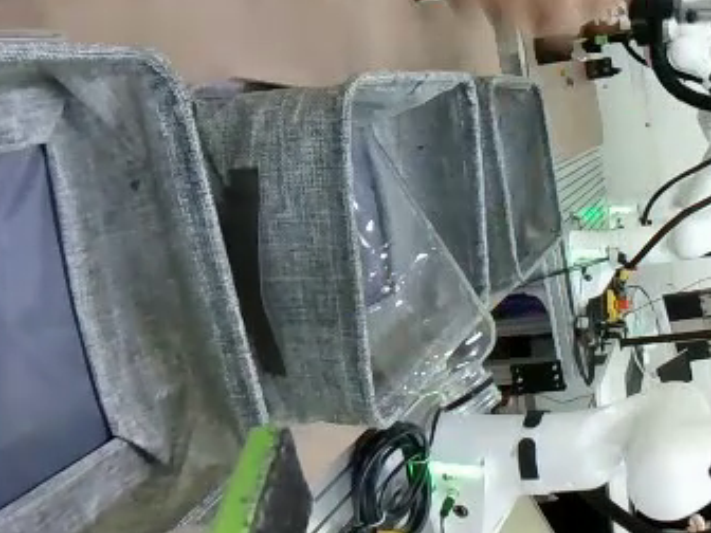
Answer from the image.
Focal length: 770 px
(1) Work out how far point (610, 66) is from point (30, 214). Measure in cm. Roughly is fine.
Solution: I get 277 cm.
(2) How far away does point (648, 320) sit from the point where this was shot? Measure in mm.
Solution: Around 2586 mm.
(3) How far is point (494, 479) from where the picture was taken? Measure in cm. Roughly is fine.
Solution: I'd say 99 cm.
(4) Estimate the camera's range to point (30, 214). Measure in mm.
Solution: Roughly 355 mm from the viewpoint.
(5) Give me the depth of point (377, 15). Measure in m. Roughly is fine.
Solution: Its depth is about 0.74 m.
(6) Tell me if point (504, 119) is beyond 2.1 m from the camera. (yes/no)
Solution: No
